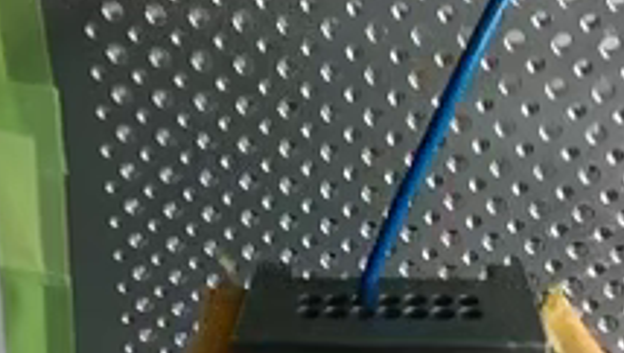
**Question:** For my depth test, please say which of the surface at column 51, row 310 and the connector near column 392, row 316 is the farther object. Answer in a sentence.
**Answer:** Of the pair the surface at column 51, row 310 and the connector near column 392, row 316, the one farther out is the surface at column 51, row 310.

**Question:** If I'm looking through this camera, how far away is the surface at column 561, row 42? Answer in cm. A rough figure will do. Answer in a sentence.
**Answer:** In this image, the depth of the surface at column 561, row 42 is roughly 37 cm.

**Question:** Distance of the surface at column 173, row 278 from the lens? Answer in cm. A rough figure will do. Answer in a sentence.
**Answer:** In camera coordinates, the surface at column 173, row 278 has a depth of 46 cm.

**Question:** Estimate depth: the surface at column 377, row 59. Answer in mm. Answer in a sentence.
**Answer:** The estimated depth of the surface at column 377, row 59 from the camera is 389 mm.

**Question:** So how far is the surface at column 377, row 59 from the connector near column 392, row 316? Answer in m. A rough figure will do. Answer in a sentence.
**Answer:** Measured point to point, the surface at column 377, row 59 and the connector near column 392, row 316 are 0.28 m apart.

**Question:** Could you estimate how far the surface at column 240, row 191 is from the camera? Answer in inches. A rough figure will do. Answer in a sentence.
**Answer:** The surface at column 240, row 191 has a depth from the camera of 17 in.

